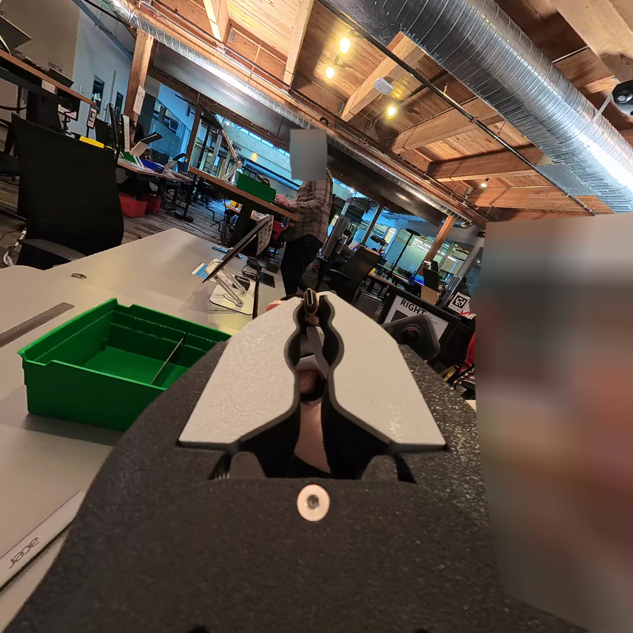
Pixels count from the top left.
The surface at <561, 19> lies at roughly 7.4 feet from the camera.
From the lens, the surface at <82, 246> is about 4.0 feet away.
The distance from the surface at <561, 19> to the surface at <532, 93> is 2.9 feet.
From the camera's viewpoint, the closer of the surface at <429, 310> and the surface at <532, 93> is the surface at <429, 310>.
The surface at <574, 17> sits 5.6 feet from the camera.
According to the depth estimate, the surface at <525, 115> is 7.5 feet from the camera.
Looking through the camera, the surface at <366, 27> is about 6.8 feet away.
